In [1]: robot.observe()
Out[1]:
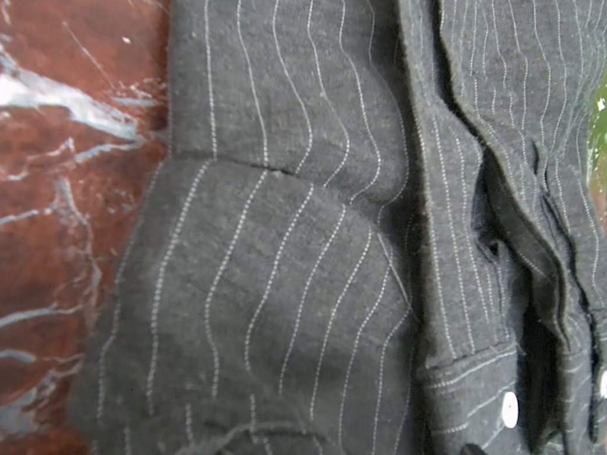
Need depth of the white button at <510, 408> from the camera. approx. 13.5 centimetres
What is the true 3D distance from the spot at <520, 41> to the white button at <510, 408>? approx. 14.9 centimetres
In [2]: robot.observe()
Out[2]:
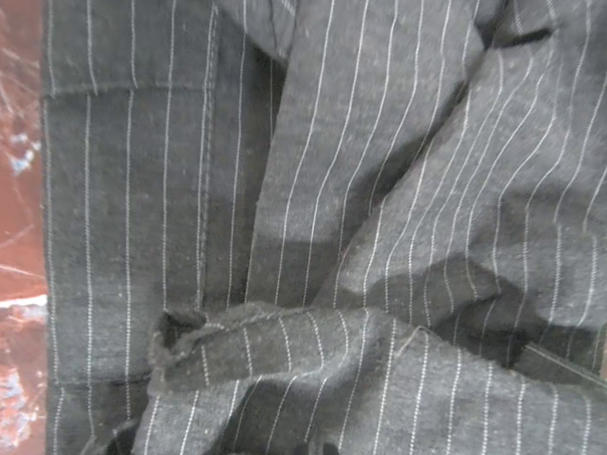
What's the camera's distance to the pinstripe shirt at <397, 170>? approx. 15.0 centimetres
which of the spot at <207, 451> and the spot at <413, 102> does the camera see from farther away the spot at <413, 102>
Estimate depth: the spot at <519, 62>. approx. 14.8 centimetres
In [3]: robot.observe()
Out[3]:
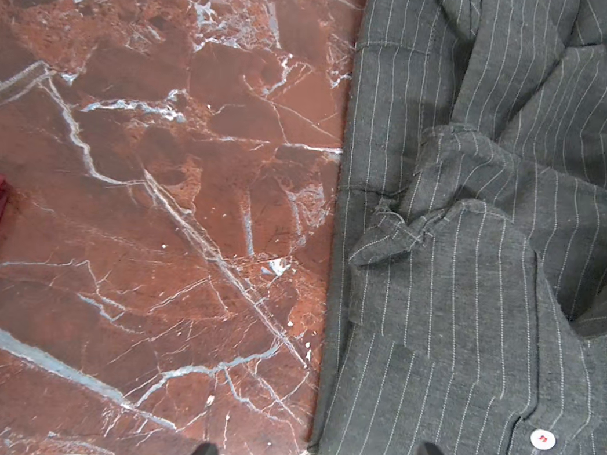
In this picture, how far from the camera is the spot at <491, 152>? approx. 22.7 centimetres
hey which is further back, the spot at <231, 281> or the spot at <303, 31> the spot at <303, 31>
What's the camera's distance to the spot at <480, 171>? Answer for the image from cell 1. approx. 15.3 centimetres
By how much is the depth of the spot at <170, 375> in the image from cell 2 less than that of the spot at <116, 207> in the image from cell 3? 10.7 centimetres
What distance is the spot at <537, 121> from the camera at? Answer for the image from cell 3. approx. 26.4 centimetres
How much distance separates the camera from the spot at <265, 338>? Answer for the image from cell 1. approx. 8.9 centimetres
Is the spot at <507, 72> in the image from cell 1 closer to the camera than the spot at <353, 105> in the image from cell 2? no
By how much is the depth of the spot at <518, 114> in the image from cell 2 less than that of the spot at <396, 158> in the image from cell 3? 10.6 centimetres
